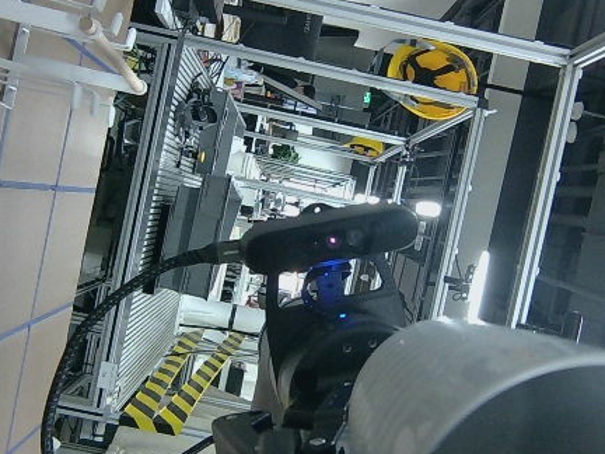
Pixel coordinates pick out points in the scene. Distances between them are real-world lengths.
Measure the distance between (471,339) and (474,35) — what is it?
1277mm

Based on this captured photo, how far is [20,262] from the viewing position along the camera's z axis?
100.6 cm

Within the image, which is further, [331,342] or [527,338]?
[331,342]

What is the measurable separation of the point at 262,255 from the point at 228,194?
1801 millimetres

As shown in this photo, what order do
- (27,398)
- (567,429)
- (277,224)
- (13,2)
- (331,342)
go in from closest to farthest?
1. (567,429)
2. (331,342)
3. (277,224)
4. (13,2)
5. (27,398)

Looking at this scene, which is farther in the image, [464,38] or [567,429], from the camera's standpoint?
[464,38]

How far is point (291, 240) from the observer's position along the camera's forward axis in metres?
0.30

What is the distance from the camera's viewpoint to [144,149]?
1.88 meters

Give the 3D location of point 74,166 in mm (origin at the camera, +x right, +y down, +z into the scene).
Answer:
(-411, -110, 1169)

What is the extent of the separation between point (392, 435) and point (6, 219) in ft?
2.98

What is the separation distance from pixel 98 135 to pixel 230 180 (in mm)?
815

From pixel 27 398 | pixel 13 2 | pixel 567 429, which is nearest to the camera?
pixel 567 429

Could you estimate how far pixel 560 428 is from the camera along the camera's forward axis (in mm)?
183

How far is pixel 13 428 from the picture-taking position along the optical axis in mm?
1122

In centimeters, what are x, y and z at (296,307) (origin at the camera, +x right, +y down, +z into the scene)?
(-0.3, 4.0, 32.0)

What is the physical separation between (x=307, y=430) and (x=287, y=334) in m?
0.07

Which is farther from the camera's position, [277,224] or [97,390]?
[97,390]

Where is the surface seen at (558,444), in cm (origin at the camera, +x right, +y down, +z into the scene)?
(7.3, 6.2, 18.5)

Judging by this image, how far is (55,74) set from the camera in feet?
2.63

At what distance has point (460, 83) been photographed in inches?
78.22

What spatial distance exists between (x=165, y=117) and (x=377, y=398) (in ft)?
6.01

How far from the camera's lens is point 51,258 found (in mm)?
1139

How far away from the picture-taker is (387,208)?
1.031 ft
